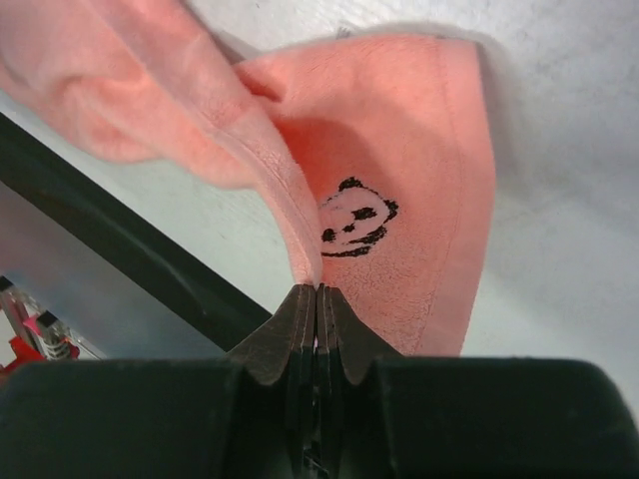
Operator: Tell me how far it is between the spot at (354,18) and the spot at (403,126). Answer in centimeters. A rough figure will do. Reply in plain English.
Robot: About 6 centimeters apart.
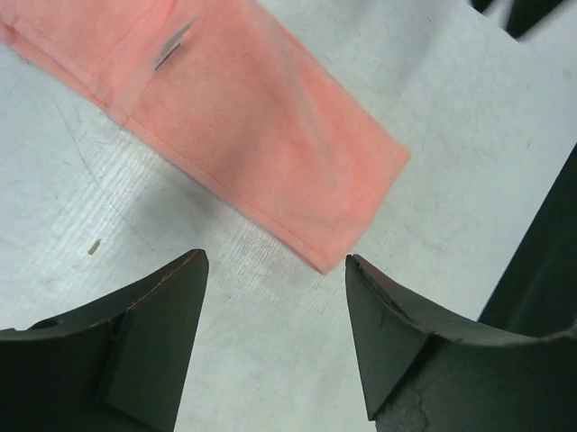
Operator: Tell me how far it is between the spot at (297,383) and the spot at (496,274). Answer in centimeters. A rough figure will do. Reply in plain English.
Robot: About 23 centimeters apart.
